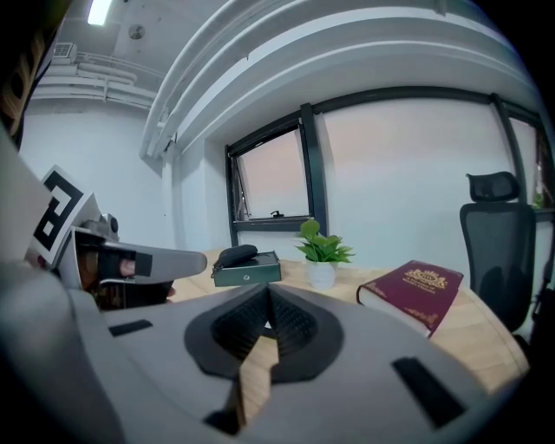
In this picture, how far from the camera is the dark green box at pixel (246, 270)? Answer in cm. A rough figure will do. Approx. 43 cm
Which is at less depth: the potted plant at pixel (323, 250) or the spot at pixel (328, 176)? The potted plant at pixel (323, 250)
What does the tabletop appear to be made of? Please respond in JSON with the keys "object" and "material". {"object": "tabletop", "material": "wood or wood-effect laminate"}
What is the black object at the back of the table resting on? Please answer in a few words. A dark green box.
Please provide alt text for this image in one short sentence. A wide-angle view from a gripper shows a plant, a maroon book and other items on a table in a white room with windows.
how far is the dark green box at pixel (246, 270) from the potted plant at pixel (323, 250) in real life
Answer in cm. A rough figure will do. Approx. 26 cm
